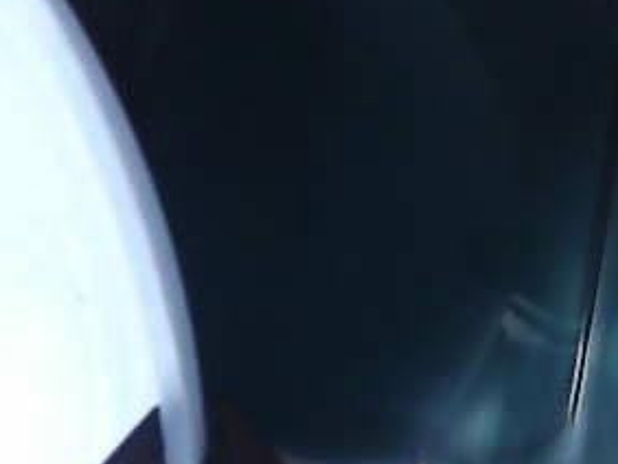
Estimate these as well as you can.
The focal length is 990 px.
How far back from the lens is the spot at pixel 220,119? Somewhere near 196 millimeters.
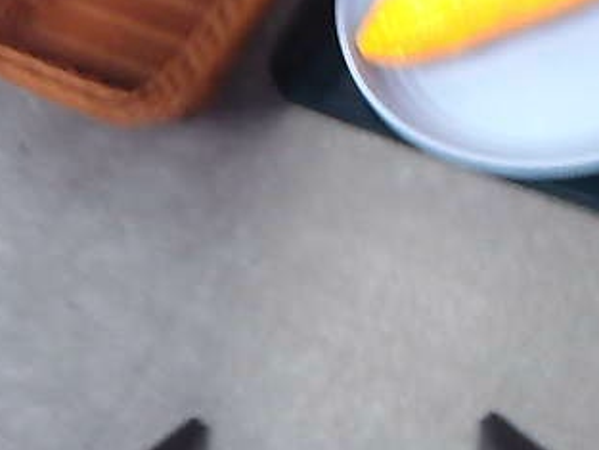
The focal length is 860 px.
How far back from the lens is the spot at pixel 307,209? Somewhere near 400 millimeters.
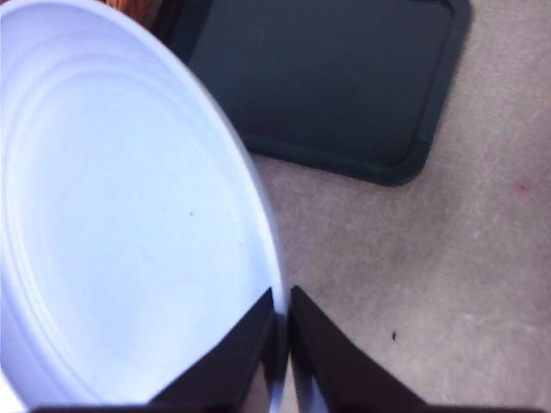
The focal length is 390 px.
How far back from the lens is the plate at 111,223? Somewhere near 156 millimeters.
